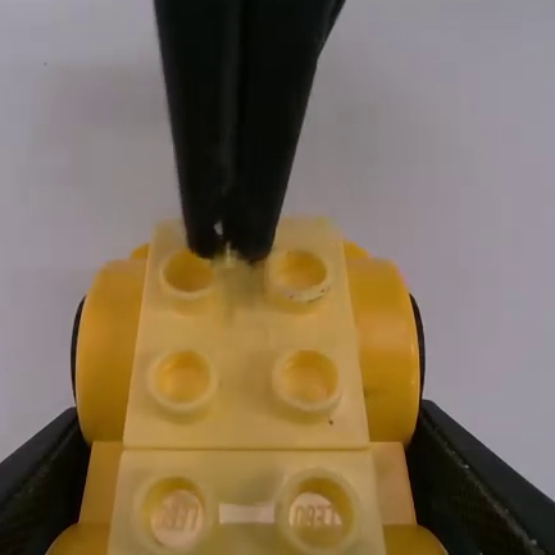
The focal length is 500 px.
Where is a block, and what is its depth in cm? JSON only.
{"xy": [248, 362], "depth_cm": 6.3}
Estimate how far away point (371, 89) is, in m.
0.16
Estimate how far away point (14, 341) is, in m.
0.11
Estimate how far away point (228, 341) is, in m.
0.07
